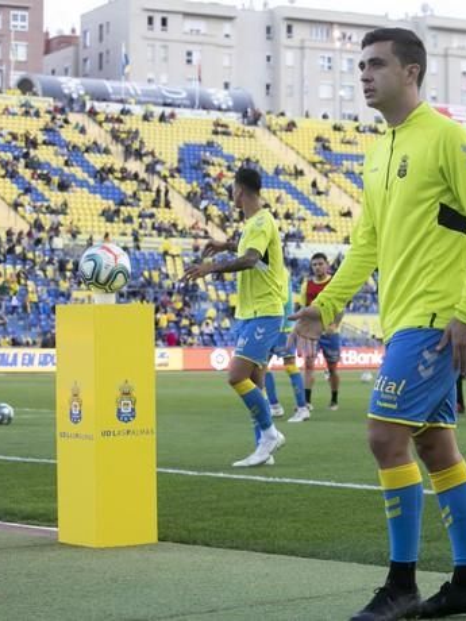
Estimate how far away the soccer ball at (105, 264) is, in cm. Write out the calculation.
Opposite edges: (78, 267), (131, 267)
True size ≈ 29.6 cm
Size in the image = 131 - 78 = 53 px
Focal length ≈ 1530 px
Distance = focal length · true size / size in the image = 1530 · 29.6 / 53 = 854.5 cm
